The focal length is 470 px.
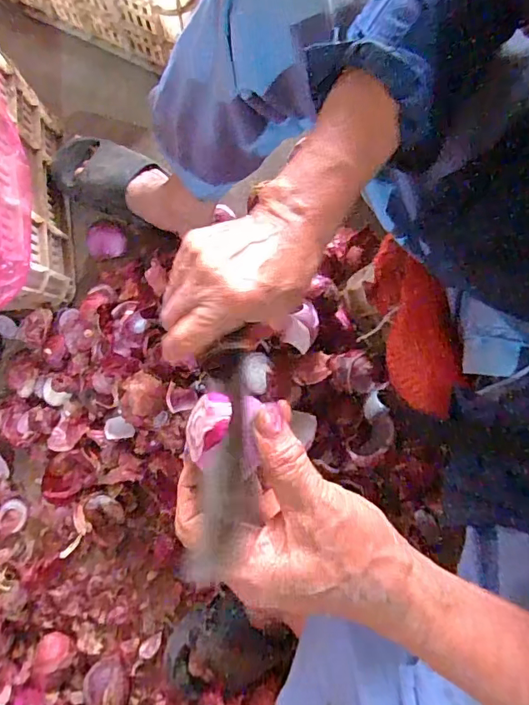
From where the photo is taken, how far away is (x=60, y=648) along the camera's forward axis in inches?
28.60

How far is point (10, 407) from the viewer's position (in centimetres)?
72.5

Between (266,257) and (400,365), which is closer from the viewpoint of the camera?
(266,257)

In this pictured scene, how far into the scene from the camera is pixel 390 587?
0.260 m

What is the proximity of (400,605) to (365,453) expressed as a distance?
43.1 centimetres

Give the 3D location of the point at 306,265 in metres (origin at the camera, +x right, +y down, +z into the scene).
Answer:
(0.027, -0.060, 0.301)

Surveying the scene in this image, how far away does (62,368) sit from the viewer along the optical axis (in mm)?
717

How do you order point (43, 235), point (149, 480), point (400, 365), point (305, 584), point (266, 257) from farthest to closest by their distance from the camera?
point (149, 480) → point (43, 235) → point (400, 365) → point (266, 257) → point (305, 584)

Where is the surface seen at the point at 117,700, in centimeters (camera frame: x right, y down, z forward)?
(-19.4, 42.8, 70.4)

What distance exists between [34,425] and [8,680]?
32.2 centimetres

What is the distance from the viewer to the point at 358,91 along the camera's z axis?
292mm

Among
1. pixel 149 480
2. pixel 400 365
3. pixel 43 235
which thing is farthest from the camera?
pixel 149 480

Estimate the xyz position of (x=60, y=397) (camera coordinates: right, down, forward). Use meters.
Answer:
(-0.311, 0.059, 0.718)

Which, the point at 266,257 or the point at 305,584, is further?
the point at 266,257

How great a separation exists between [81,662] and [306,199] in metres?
0.727

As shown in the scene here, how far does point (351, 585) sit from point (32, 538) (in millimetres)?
634

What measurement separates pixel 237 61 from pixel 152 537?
25.78 inches

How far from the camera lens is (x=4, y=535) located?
0.731m

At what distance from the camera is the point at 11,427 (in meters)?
0.704

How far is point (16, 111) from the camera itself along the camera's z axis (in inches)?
21.35

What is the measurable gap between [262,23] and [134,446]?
0.571 m

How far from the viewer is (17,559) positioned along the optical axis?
2.393ft

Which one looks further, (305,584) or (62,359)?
(62,359)
